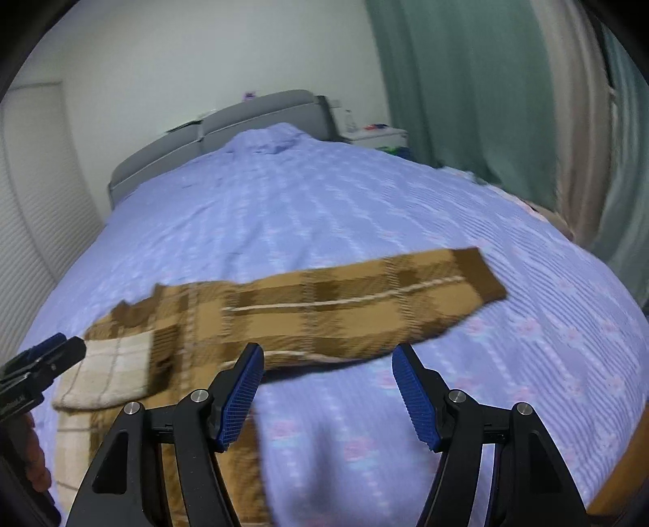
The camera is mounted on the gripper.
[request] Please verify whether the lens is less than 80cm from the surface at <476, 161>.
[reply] no
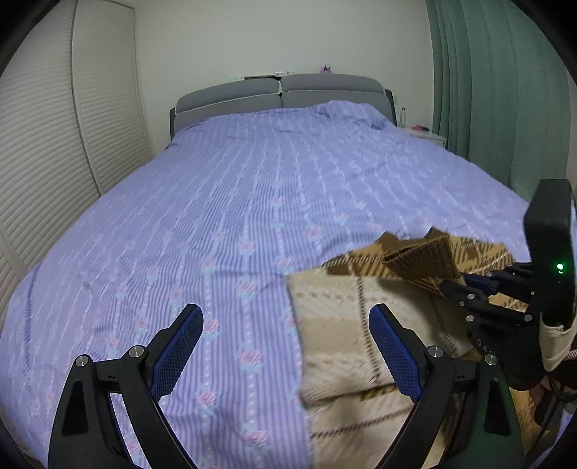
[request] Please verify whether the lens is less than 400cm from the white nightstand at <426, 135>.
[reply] yes
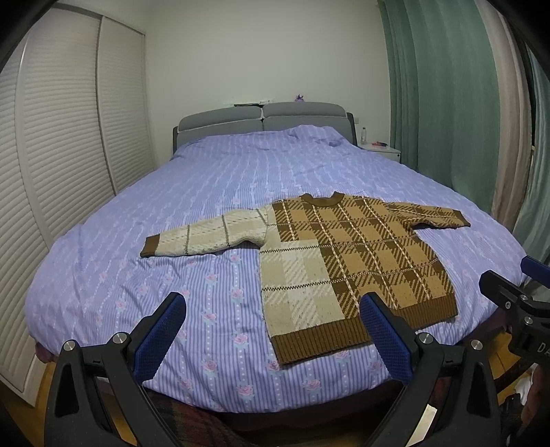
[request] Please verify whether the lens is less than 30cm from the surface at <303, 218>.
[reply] no
